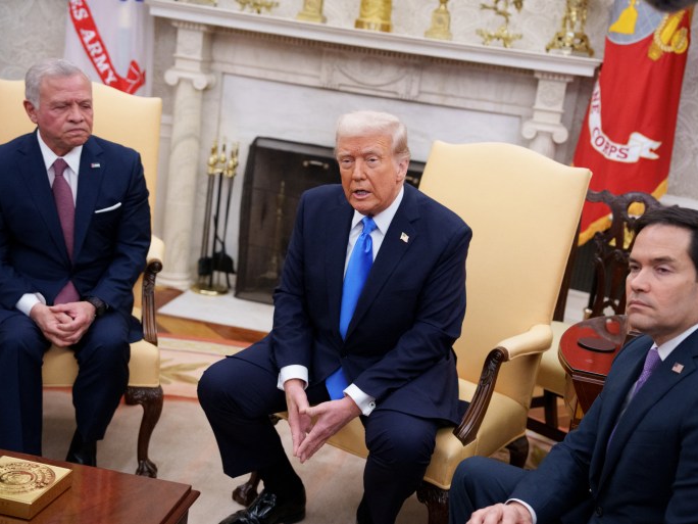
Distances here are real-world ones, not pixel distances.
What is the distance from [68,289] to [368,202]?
111 centimetres

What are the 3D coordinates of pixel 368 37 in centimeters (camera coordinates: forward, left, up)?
(482, -11, 121)

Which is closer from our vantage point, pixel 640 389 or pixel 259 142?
pixel 640 389

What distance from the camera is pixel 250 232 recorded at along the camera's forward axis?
17.6ft

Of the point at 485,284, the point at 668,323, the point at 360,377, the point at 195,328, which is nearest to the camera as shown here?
the point at 668,323

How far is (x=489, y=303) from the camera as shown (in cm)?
302

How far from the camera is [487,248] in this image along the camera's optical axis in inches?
120

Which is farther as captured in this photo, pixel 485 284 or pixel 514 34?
pixel 514 34

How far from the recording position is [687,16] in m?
4.28

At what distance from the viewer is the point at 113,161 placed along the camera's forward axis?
10.2ft

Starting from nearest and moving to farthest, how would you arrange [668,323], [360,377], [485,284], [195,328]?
[668,323]
[360,377]
[485,284]
[195,328]

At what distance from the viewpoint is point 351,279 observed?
8.92 ft

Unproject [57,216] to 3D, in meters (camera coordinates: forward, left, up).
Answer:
(3.00, 0.98, 0.15)

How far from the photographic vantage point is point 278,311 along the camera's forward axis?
9.19 ft

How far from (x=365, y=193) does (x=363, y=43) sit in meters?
2.43

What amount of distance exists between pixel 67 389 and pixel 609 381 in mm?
2462

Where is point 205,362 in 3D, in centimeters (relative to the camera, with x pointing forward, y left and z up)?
(416, 67, -47)

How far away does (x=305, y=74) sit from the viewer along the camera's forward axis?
5187mm

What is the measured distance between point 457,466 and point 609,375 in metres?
0.47

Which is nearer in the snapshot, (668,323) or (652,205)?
(668,323)

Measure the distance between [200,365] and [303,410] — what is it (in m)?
1.68

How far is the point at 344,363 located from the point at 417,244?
0.42 metres

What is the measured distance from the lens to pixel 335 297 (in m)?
2.70
